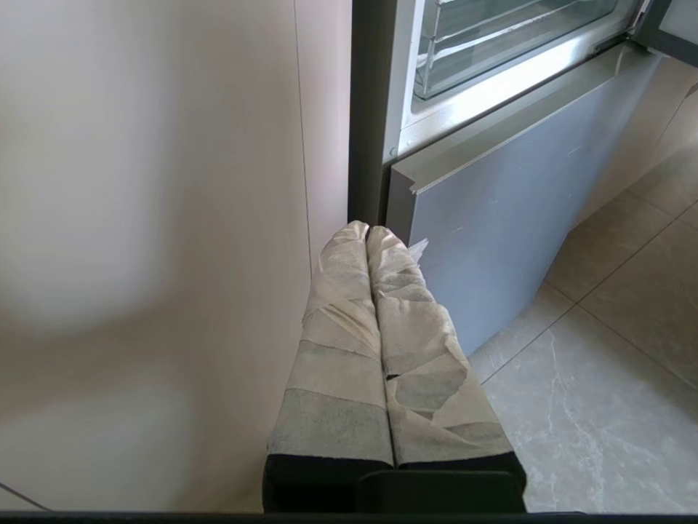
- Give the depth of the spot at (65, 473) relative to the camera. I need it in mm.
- Close to 591 millimeters.
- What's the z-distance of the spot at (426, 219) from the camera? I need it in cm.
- Somewhere near 62.6 centimeters.
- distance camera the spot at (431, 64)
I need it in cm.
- Roughly 55.9 centimeters from the viewpoint.
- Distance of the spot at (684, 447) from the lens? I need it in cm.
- 120.6 centimeters.
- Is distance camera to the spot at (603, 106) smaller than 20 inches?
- no
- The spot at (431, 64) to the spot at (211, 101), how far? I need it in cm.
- It's about 28.0 centimeters.
